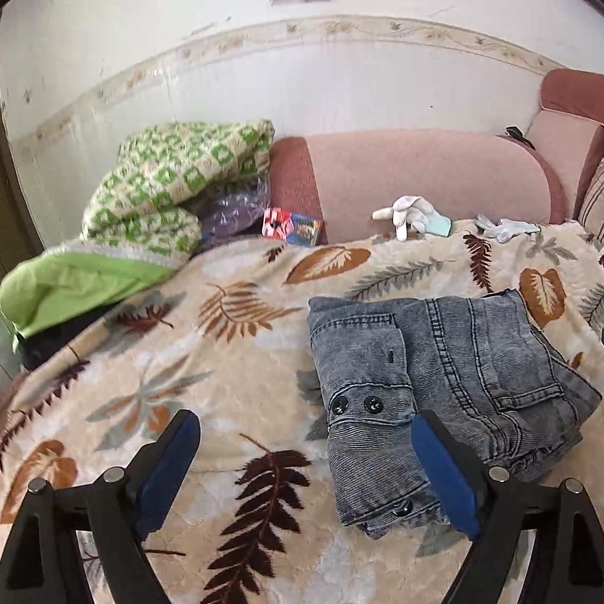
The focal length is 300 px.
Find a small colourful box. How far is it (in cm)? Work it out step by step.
Location: (291, 227)
Endpoints: (286, 242), (294, 213)
Apparent size = √((294 − 286)² + (242 − 213)²) = 30 px
Physical size ≈ 6.0 cm
Distance from the camera = focal length × physical size / apparent size = 300 × 6.0 / 30 = 60.0 cm
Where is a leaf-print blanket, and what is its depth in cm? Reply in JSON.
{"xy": [189, 368], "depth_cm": 33.5}
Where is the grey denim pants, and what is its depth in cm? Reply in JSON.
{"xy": [441, 382], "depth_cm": 22.3}
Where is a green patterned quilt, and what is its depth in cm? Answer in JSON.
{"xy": [169, 193], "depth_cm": 47.2}
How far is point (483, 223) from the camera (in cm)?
53.4
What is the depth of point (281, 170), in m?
0.57
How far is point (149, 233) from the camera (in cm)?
47.3
